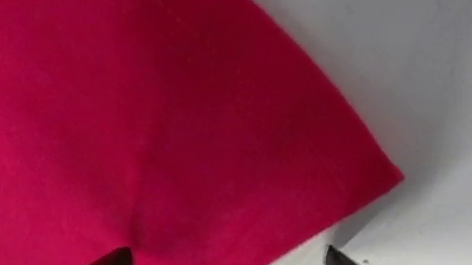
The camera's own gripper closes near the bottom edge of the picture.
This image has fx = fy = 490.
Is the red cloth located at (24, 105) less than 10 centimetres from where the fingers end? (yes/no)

Yes.

